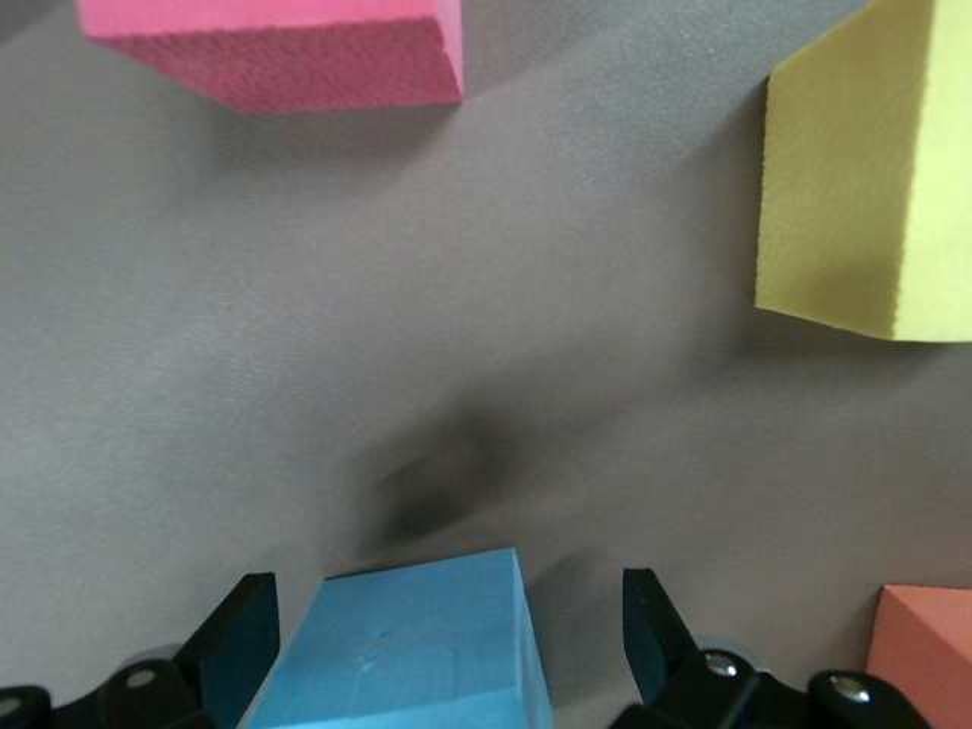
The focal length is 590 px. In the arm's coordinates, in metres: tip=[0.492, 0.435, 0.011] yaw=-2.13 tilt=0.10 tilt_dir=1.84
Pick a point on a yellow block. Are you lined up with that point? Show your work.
Yellow block: pixel (866, 227)
Where the gripper would land: (450, 580)
Gap right in the image ≈ 0.084 m
Gap up in the image ≈ 0.094 m
Image right, in the arm's axes = (cos(yaw), sin(yaw)) = (cos(-2.13), sin(-2.13)) = (-0.531, -0.848)
Image up, in the arm's axes = (-sin(yaw), cos(yaw)) = (0.848, -0.531)
Move = gap right * image right + gap up * image up = 0.084 * (-0.531, -0.848) + 0.094 * (0.848, -0.531) = (0.035, -0.121) m
Target = tip + move = (0.492, 0.435) + (0.035, -0.121) = (0.527, 0.314) m
Length of the move = sqrt(0.035^2 + (-0.121)^2) = 0.126 m
Lined up (within 0.02 m)? 0.126 >= 0.02, so no
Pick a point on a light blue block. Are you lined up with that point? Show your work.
Light blue block: pixel (427, 646)
Where the gripper would land: (450, 580)
Gap right in the image ≈ -0.003 m
Gap up in the image ≈ -0.002 m
Image right, in the arm's axes = (cos(yaw), sin(yaw)) = (cos(-2.13), sin(-2.13)) = (-0.531, -0.848)
Image up, in the arm's axes = (-sin(yaw), cos(yaw)) = (0.848, -0.531)
Move = gap right * image right + gap up * image up = -0.003 * (-0.531, -0.848) + (-0.002) * (0.848, -0.531) = (0.000, 0.004) m
Target = tip + move = (0.492, 0.435) + (0.000, 0.004) = (0.492, 0.439) m
Length of the move = sqrt(0.000^2 + 0.004^2) = 0.004 m
Lined up (within 0.02 m)? 0.004 < 0.02, so yes
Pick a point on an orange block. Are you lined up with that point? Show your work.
Orange block: pixel (922, 626)
Where the gripper would land: (450, 580)
Gap right in the image ≈ 0.129 m
Gap up in the image ≈ -0.011 m
Image right, in the arm's axes = (cos(yaw), sin(yaw)) = (cos(-2.13), sin(-2.13)) = (-0.531, -0.848)
Image up, in the arm's axes = (-sin(yaw), cos(yaw)) = (0.848, -0.531)
Move = gap right * image right + gap up * image up = 0.129 * (-0.531, -0.848) + (-0.011) * (0.848, -0.531) = (-0.078, -0.104) m
Target = tip + move = (0.492, 0.435) + (-0.078, -0.104) = (0.414, 0.331) m
Length of the move = sqrt((-0.078)^2 + (-0.104)^2) = 0.130 m
Lined up (within 0.02 m)? 0.130 >= 0.02, so no
